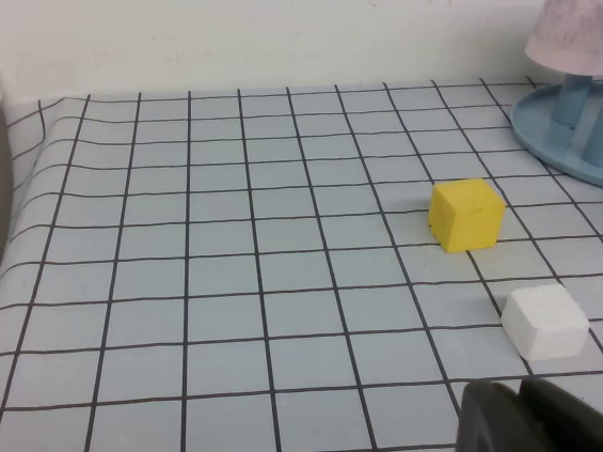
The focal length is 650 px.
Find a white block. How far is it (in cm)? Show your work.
Position in the image: (544, 323)
Edge pixels: (540, 287), (550, 357)
Size in pixels = √((550 − 540)² + (357 − 287)²) = 71 px
Actual size ≈ 4.1 cm
Distance = focal length × actual size ÷ size in pixels = 650 × 4.1 ÷ 71 = 37.5 cm
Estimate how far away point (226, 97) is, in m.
0.649
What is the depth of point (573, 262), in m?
0.444
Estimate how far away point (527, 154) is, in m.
0.558
